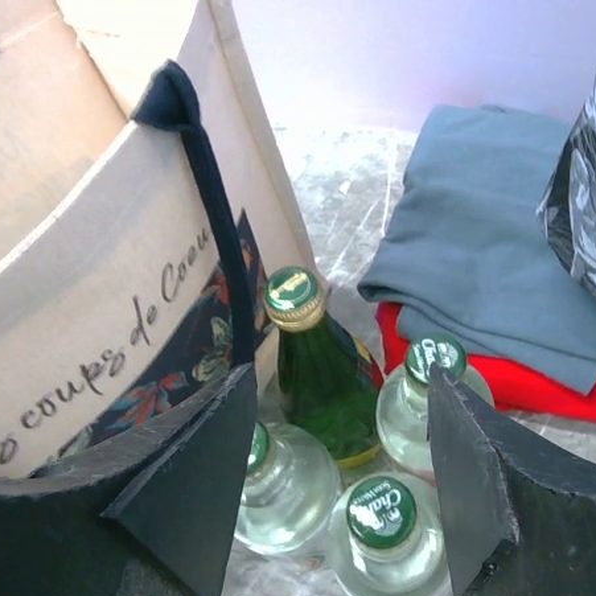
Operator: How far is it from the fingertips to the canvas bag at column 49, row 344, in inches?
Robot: 5.0 in
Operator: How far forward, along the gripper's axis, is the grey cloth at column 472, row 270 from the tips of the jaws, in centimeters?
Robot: 20.6 cm
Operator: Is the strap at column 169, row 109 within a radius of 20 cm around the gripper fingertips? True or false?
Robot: True
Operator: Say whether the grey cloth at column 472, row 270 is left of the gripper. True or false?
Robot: False
